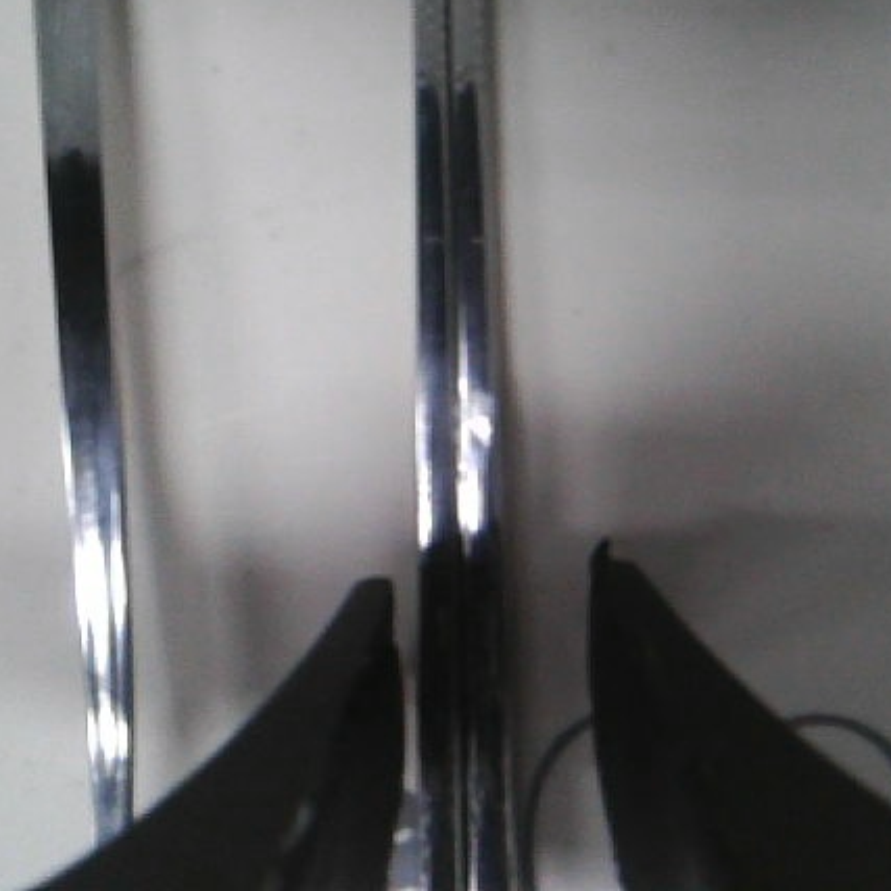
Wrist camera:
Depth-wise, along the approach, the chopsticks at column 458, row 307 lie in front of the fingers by 21 mm.
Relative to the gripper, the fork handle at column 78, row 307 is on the left.
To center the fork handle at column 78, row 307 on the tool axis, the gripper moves 53 mm left and 33 mm up.
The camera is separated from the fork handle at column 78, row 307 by 128 mm.
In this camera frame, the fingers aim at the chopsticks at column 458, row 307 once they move up.
